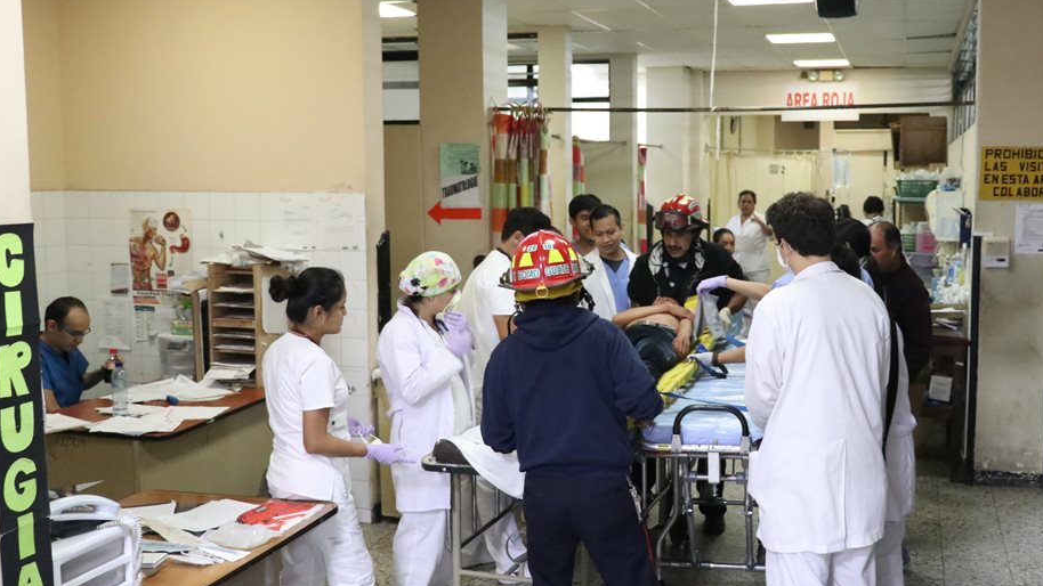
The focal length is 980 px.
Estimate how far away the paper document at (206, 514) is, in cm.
300.0
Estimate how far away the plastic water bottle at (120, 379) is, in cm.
454.9
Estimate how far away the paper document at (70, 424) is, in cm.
418.8
